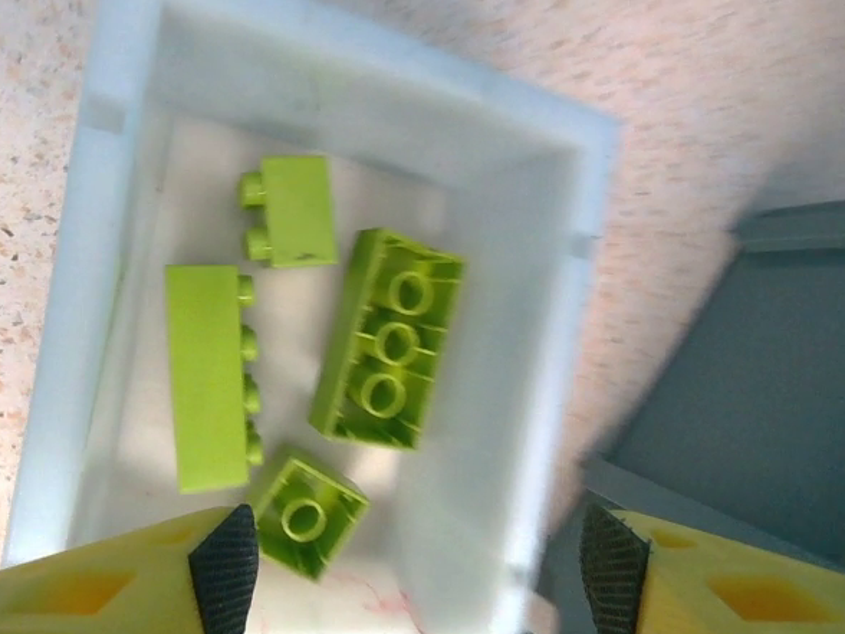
Input: In the end effector's frame, what displacement reaches the lime green lego at (401, 289) in metres?
Output: The end effector reaches the lime green lego at (401, 289) with its fingertips after moving 0.007 metres left, 0.003 metres up and 0.099 metres forward.
Input: Sideways and up-down adjustment to point the claw at the white bin at (456, 154) in metres?
Output: Along its own axes, the gripper should go toward the white bin at (456, 154) by 0.010 metres right and 0.044 metres up.
Input: 0.07 metres forward along the gripper axis — would that still leave it short of the white bin at (456, 154)? (yes/no)
Output: Yes
